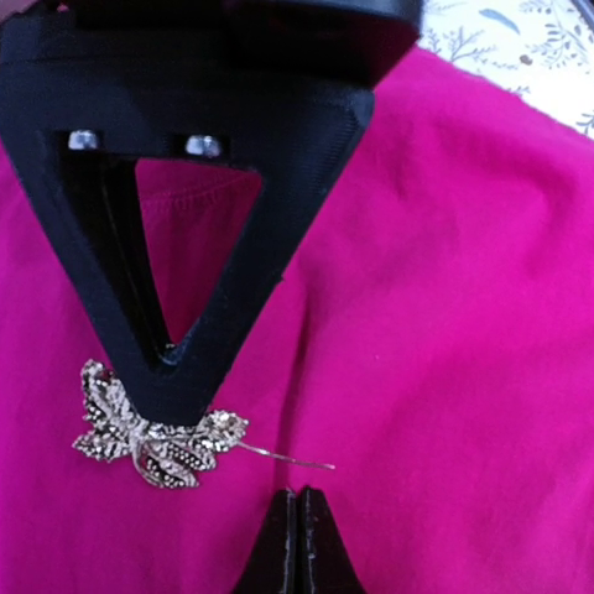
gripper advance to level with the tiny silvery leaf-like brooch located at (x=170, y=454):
0.010 metres
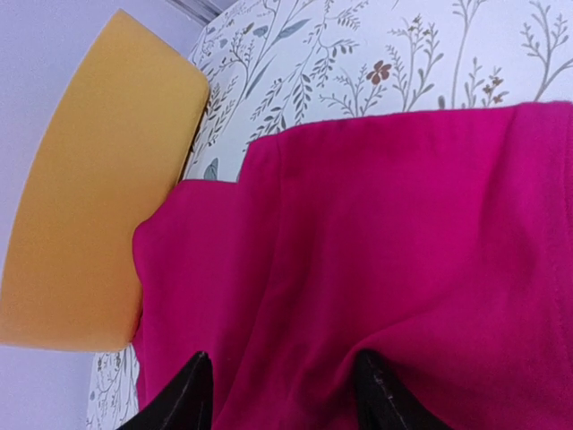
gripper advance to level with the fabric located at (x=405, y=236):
0.021 metres
